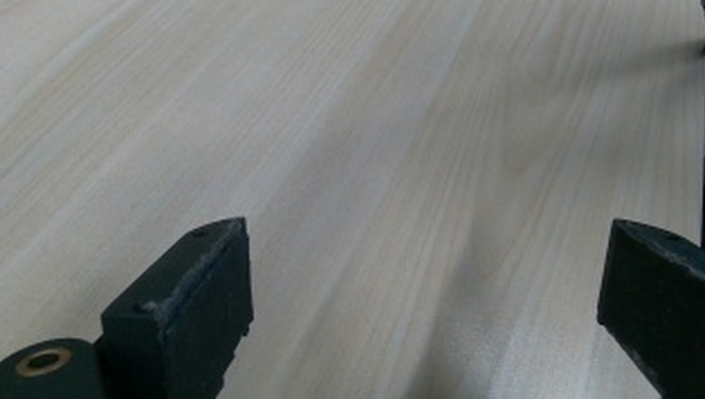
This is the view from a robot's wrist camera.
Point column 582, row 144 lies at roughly 177 mm from the camera.
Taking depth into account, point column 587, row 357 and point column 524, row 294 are 24 mm apart.
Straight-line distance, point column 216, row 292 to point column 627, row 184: 151 mm.
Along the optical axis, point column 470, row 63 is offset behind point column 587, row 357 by 61 mm.
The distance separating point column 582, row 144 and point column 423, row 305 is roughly 92 mm.
